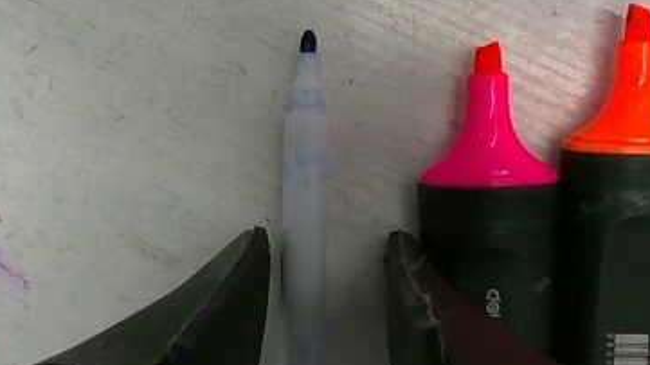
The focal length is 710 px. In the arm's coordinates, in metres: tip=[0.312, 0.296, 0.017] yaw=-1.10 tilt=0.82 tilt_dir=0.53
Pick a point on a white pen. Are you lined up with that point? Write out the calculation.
White pen: at (305, 124)
Spot straight below the gripper: (326, 249)
Error right in the picture ≈ -0.004 m
Error up in the picture ≈ 0.027 m
Picture right, in the arm's axes = (cos(yaw), sin(yaw)) = (cos(-1.10), sin(-1.10)) = (0.454, -0.891)
Picture up, in the arm's axes = (-sin(yaw), cos(yaw)) = (0.891, 0.454)
Move = error right · picture right + error up · picture up = -0.004 · (0.454, -0.891) + 0.027 · (0.891, 0.454) = (0.022, 0.016) m
New position = tip + move = (0.312, 0.296) + (0.022, 0.016) = (0.334, 0.312) m
Length of the move = √(0.022² + 0.016²) = 0.027 m
Lined up (within 0.02 m)? 0.027 ≥ 0.02, so no
